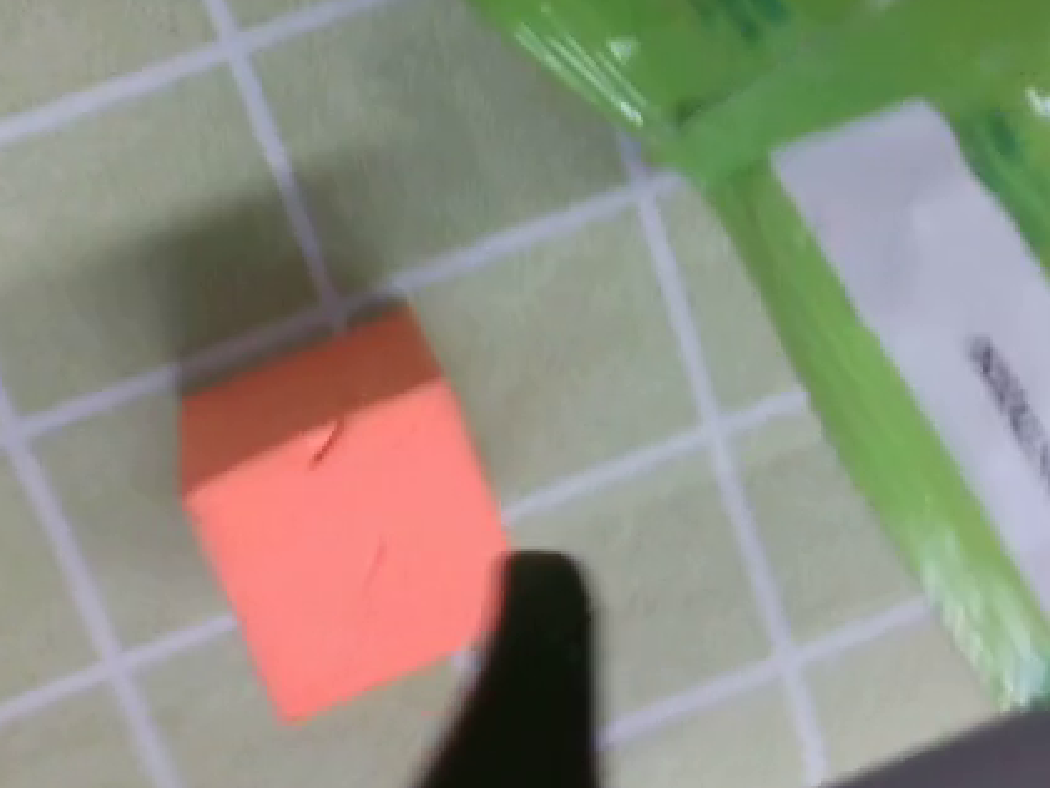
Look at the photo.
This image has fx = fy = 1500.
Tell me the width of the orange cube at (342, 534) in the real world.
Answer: roughly 3.5 cm
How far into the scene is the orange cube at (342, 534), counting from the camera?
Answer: roughly 18.5 cm
